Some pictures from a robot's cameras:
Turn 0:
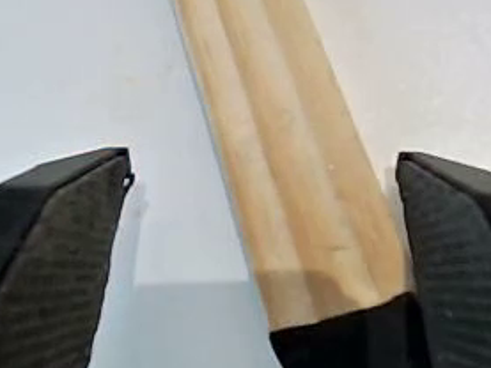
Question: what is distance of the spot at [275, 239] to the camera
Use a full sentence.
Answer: In camera coordinates, the spot at [275, 239] has a depth of 9.9 centimeters.

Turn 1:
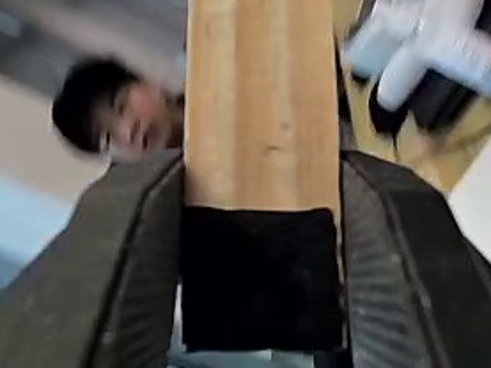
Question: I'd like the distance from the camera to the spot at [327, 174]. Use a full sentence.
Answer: In camera coordinates, the spot at [327, 174] has a depth of 9.7 centimeters.

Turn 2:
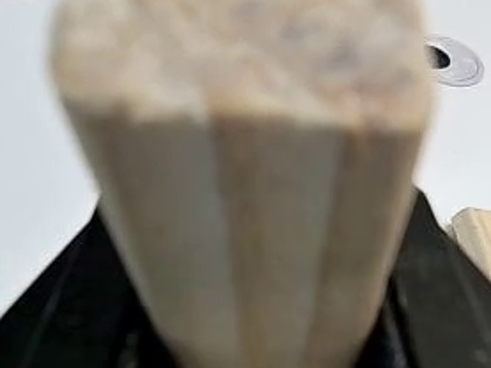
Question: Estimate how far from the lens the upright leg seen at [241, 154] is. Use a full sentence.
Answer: In camera coordinates, the upright leg seen at [241, 154] has a depth of 4.6 centimeters.

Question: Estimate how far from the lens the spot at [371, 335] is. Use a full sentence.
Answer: The estimated depth of the spot at [371, 335] from the camera is 6.1 centimeters.

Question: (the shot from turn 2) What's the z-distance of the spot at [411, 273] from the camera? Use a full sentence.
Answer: Seen from the camera, the spot at [411, 273] lies at a depth of 6.3 centimeters.

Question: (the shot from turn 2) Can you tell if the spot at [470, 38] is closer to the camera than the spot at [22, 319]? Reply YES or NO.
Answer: NO

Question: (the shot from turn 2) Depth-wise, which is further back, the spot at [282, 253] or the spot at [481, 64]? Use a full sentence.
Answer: Comparing the spot at [282, 253] with the spot at [481, 64], the object at greater depth is the spot at [481, 64].

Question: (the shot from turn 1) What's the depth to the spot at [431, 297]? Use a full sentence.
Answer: Along the camera's viewing axis, the spot at [431, 297] is 6.1 centimeters out.

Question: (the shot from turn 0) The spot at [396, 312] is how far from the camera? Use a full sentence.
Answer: The z-distance from the camera to the spot at [396, 312] is 9.1 centimeters.

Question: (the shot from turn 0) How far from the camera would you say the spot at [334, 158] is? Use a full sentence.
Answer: Relative to the camera, the spot at [334, 158] sits at a depth of 10.0 centimeters.

